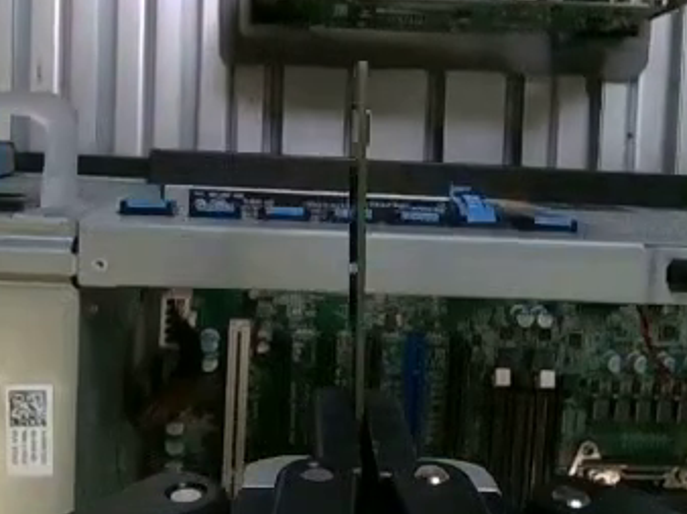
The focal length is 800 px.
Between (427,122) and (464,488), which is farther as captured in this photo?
(427,122)

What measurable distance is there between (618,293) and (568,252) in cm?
1.9

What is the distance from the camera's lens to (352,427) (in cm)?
13.3

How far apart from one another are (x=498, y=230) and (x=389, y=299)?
142mm

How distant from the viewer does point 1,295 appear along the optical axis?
0.699ft

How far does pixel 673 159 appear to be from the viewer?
1.342 ft

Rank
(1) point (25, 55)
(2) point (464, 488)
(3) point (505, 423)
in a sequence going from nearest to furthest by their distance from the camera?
(2) point (464, 488)
(1) point (25, 55)
(3) point (505, 423)

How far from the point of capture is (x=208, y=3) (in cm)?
36.7

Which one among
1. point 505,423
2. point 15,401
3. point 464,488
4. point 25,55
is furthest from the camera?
point 505,423

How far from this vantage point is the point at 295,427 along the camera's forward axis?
380mm

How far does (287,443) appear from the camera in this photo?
15.01 inches

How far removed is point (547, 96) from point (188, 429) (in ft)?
0.774

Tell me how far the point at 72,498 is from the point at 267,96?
215 millimetres

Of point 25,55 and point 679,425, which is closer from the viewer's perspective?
point 25,55

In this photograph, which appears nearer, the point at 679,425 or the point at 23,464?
the point at 23,464

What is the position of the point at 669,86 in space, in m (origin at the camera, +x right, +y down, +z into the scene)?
(0.162, -0.086, 0.403)

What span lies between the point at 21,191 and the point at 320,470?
0.161m

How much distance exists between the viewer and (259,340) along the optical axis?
0.372 m

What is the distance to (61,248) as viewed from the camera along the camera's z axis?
21.1 centimetres

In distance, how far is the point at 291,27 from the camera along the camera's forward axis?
338 mm

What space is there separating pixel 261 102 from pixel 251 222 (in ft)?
0.544

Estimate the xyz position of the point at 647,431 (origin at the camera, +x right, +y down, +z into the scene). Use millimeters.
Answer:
(146, 83, 404)

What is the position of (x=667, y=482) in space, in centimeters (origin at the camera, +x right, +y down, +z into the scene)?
(15.6, 10.8, 40.8)
